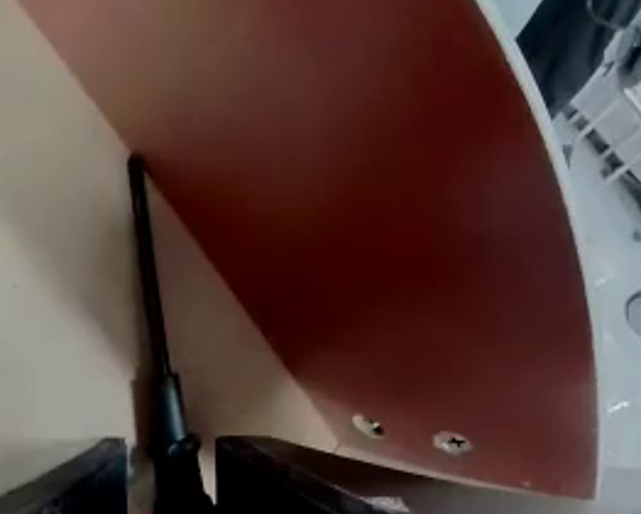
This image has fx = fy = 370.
Between point (23, 62) and point (20, 45), how far is it? I need it in mm. Digits only.
6
Depth reading at point (20, 45)? I need it in mm. Digits only.
76
If you measured straight from point (13, 13) to point (30, 126) with a ruler, what would you get? I need it in mm. Digits only.
40
From the camera's point of view, is point (18, 270) more than 40 mm away? Reply YES or NO.
YES
Distance from point (25, 297) to point (18, 270)? I need it in mm. Digits only.
8
From where this photo was taken, how far away is point (23, 62)? I need it in mm. Digits only.
77
